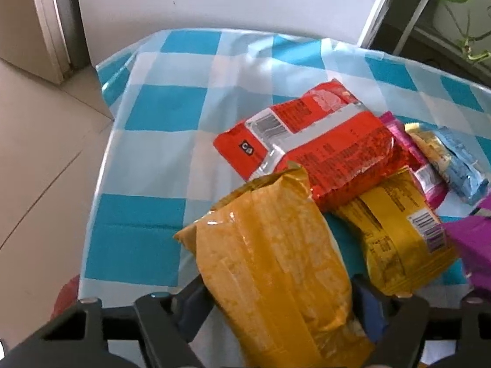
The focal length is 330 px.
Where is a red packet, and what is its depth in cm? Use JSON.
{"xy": [322, 144], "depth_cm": 18.9}
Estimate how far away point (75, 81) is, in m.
0.580
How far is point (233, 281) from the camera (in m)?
0.121
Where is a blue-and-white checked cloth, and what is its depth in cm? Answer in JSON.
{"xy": [165, 113], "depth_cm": 22.7}
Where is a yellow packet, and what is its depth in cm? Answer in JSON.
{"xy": [400, 232], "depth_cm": 17.9}
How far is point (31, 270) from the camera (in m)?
0.395
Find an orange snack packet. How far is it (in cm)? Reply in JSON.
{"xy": [273, 258], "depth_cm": 12.2}
